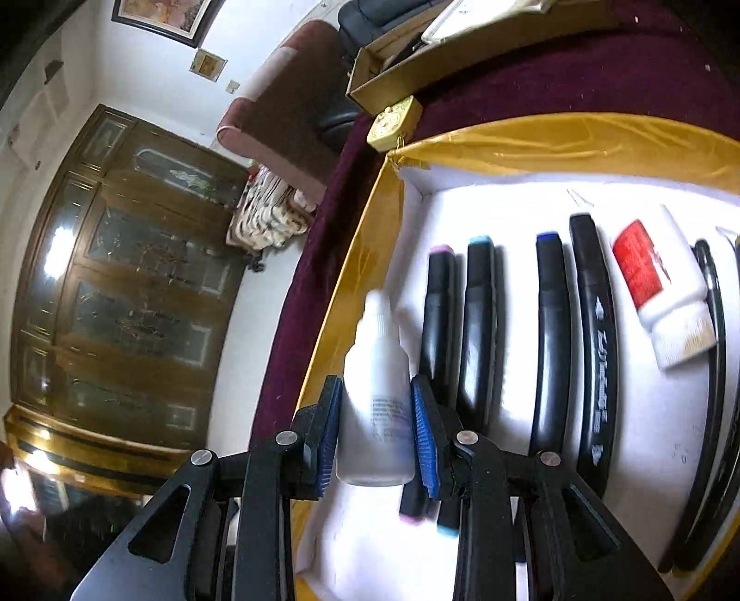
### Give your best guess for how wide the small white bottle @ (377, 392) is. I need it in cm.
2.7 cm

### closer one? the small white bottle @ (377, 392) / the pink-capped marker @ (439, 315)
the small white bottle

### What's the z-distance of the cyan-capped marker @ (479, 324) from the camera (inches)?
4.8 in

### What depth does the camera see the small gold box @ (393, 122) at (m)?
0.221 m

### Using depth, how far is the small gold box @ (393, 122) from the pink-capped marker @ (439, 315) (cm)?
19.8 cm

